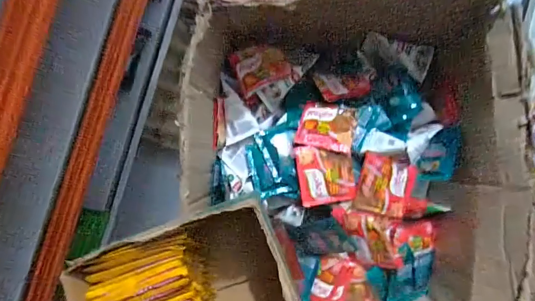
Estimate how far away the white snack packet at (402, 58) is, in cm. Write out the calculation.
Edge pixels: (361, 43), (429, 66)
True size ~ 10.8 cm
Apparent size = sqrt((429 - 361)**2 + (66 - 43)**2) = 72 px
Focal length ~ 350 px
Distance from the camera = focal length * true size / apparent size = 350 * 10.8 / 72 = 52.5 cm
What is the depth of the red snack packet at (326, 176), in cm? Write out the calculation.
Edge pixels: (297, 176), (358, 176)
True size ~ 8.4 cm
Apparent size = 358 - 297 = 61 px
Distance from the camera = focal length * true size / apparent size = 350 * 8.4 / 61 = 48.2 cm
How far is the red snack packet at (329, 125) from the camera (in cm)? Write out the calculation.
Edge pixels: (299, 121), (354, 132)
True size ~ 7.9 cm
Apparent size = sqrt((354 - 299)**2 + (132 - 121)**2) = 56 px
Distance from the camera = focal length * true size / apparent size = 350 * 7.9 / 56 = 49.4 cm
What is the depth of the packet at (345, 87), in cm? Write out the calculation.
Edge pixels: (315, 86), (371, 88)
True size ~ 8.1 cm
Apparent size = sqrt((371 - 315)**2 + (88 - 86)**2) = 56 px
Distance from the camera = focal length * true size / apparent size = 350 * 8.1 / 56 = 50.6 cm
